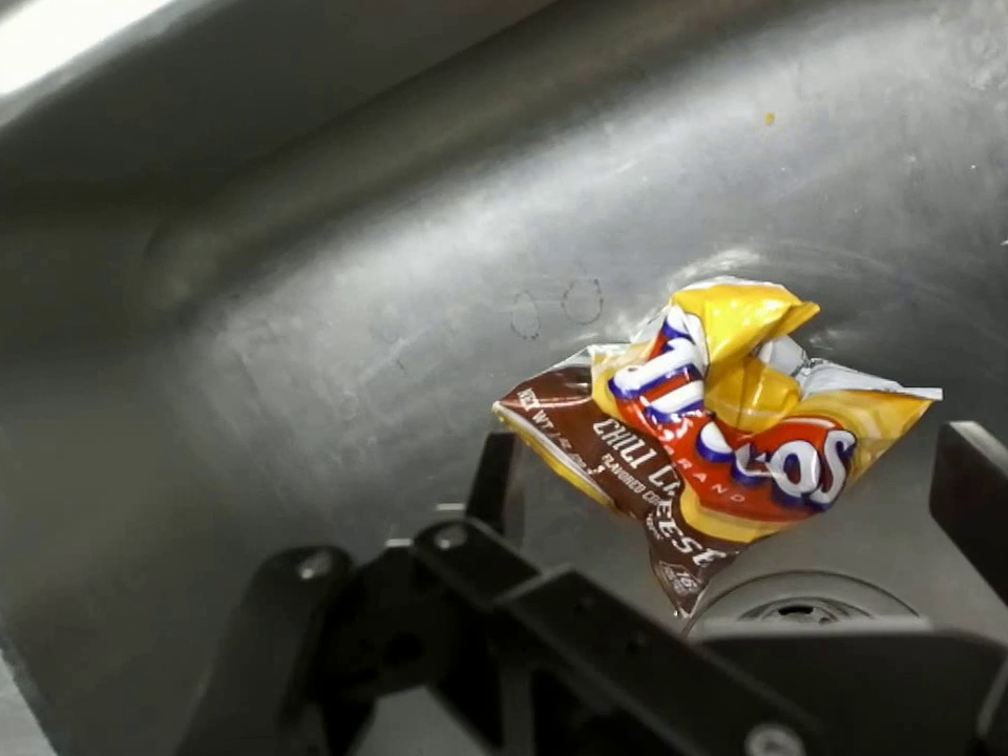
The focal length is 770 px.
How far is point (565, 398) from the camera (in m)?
0.249
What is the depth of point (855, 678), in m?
0.086
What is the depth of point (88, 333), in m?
0.255
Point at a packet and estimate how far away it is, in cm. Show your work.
Location: (714, 432)
Endpoints: (647, 324), (818, 511)
Apparent size = √((818 - 647)² + (511 - 324)²) = 253 px
True size ≈ 7.8 cm
Depth = focal length · true size / apparent size = 770 · 7.8 / 253 = 23.7 cm
